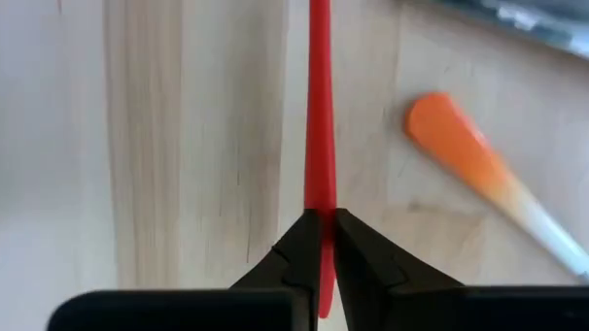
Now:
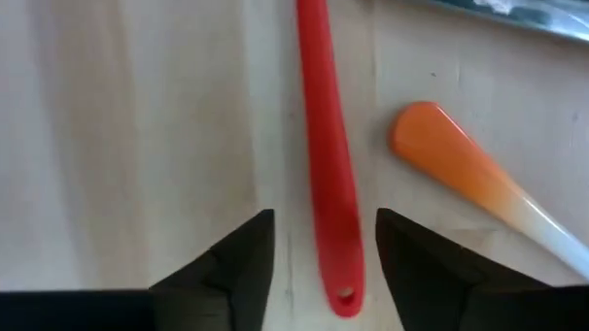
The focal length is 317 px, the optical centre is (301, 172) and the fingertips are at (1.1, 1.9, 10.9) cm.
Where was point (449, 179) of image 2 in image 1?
[453, 164]
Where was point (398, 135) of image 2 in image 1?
[411, 120]
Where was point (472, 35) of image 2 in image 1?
[488, 42]
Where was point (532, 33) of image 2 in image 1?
[544, 47]
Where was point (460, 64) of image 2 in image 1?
[472, 62]
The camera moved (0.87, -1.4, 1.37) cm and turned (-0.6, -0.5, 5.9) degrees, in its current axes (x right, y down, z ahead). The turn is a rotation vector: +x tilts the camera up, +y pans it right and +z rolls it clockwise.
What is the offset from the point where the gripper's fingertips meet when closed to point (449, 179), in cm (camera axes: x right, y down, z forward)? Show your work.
Same point in image 1: (453, 164)
Lens distortion: small
With the camera's turn undone = (453, 164) rotated by (0.6, 0.5, -5.9) degrees = (455, 145)
Parallax in y = 145 - 179 = -34 px
Pixels from centre = 145 - 172 = -27 px
Depth = (focal length * move down - pixels from centre * move ahead) / parallax = (317 * (-1.4) - (-27) * 1.37) / (-34) = (-443.8 - (-36.99)) / (-34) = -406.81 / (-34) = 12.0 cm
Right of the camera = (x - centre x) * depth / focal length = (449 - 301) * 12.0 / 317 = 5.6 cm
Down from the camera = (y - centre y) * depth / focal length = (179 - 172) * 12.0 / 317 = 0.3 cm
Offset = (right, down, depth) - fingertips = (5.6, 0.3, 12.0) - (1.1, 1.9, 10.9) = (4.5, -1.6, 1.1) cm
Would the fingertips close on that exact spot? no
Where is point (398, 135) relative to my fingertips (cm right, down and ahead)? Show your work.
Same point in image 1: (411, 120)
Lens distortion: small
With the camera's turn undone = (411, 120) rotated by (0.6, 0.5, -5.9) degrees = (408, 105)
Parallax in y = 105 - 135 = -30 px
Pixels from centre = 105 - 172 = -67 px
Depth = (focal length * move down - pixels from centre * move ahead) / parallax = (317 * (-1.4) - (-67) * 1.37) / (-30) = (-443.8 - (-91.79)) / (-30) = -352.01 / (-30) = 11.7 cm
Right of the camera = (x - centre x) * depth / focal length = (398 - 301) * 11.7 / 317 = 3.6 cm
Down from the camera = (y - centre y) * depth / focal length = (135 - 172) * 11.7 / 317 = -1.4 cm
Offset = (right, down, depth) - fingertips = (3.6, -1.4, 11.7) - (1.1, 1.9, 10.9) = (2.5, -3.3, 0.8) cm
Would the fingertips close on that exact spot? no
